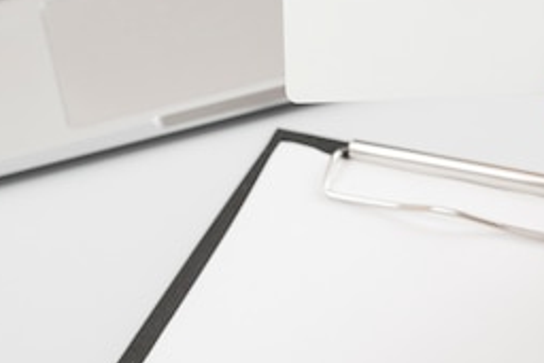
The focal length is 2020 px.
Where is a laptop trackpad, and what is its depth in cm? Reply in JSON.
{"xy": [168, 41], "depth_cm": 69.7}
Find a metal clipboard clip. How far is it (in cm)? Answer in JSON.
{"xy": [472, 177], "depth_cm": 65.5}
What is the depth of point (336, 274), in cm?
63.4
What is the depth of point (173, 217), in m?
0.66
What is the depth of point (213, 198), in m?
0.67
